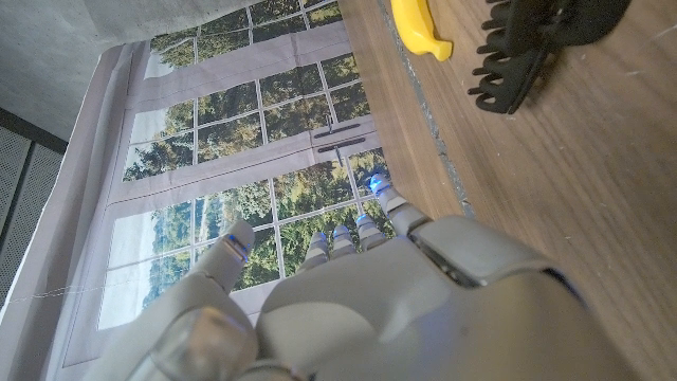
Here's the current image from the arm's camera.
Input: Please report the distance between the lens and the spot at pixel (347, 104). Tell me briefly.
Output: About 25.9 inches from the camera.
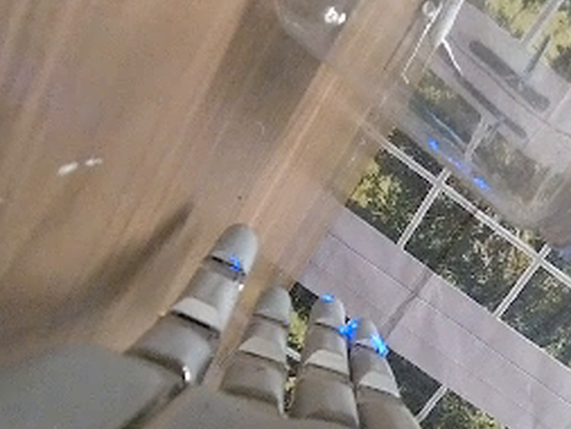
Input: Please report the distance between the lens and the spot at pixel (484, 342). Tell me briefly.
Output: About 31.2 inches from the camera.
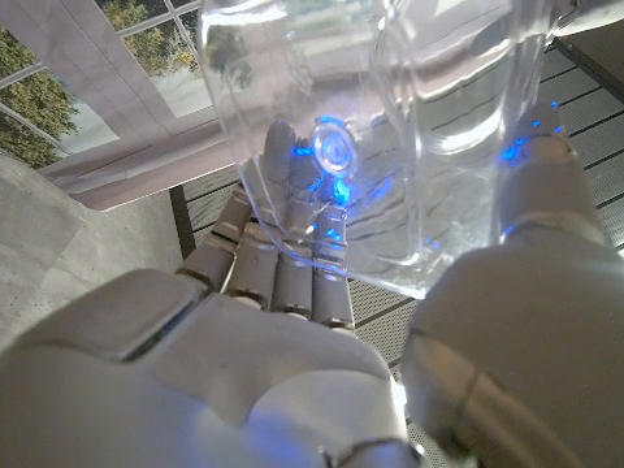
Input: Please report the distance between the lens and the spot at pixel (186, 248). Tell me briefly.
Output: About 61.6 inches from the camera.
